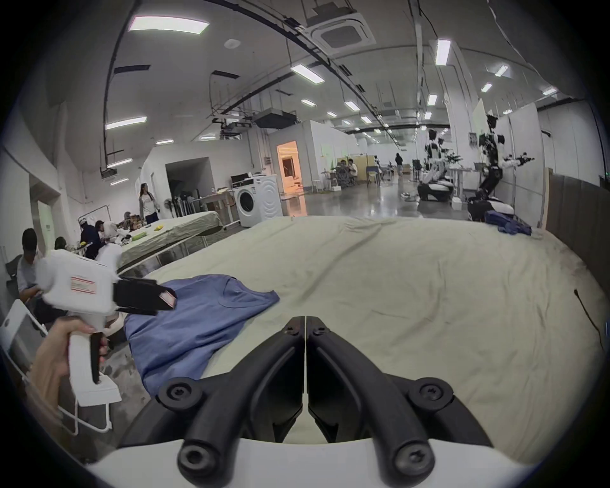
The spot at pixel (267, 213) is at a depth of 299 centimetres.
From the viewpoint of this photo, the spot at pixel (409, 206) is 316 centimetres away.
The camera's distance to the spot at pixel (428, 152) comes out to 290 centimetres.
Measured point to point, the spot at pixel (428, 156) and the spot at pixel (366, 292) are 410 centimetres apart.
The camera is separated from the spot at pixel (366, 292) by 39 centimetres.
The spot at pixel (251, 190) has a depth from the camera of 275 centimetres.
